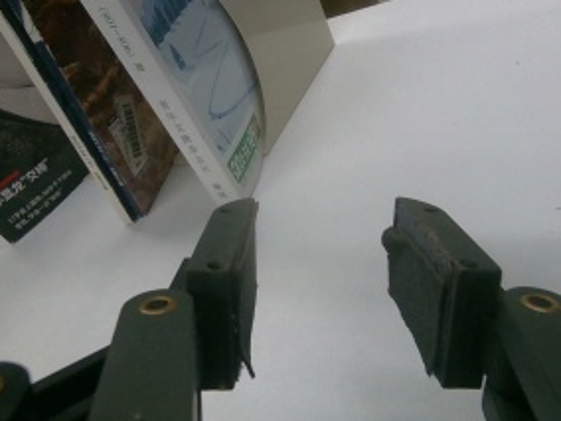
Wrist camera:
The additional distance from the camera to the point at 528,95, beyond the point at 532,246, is 54 mm.
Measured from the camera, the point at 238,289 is 74 mm away.
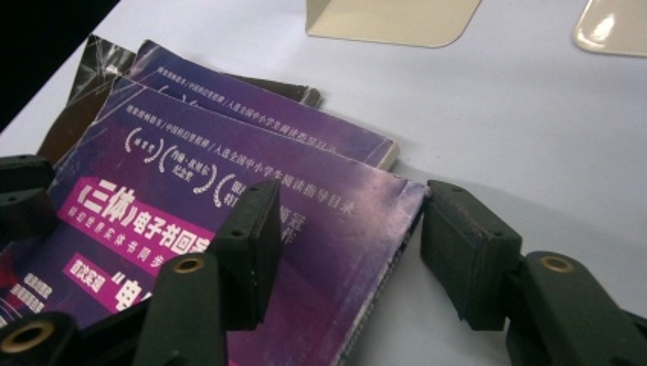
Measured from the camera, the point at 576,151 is 103 mm away.
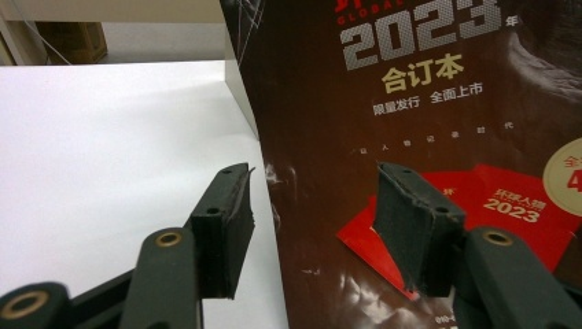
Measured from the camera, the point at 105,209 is 227 mm away.
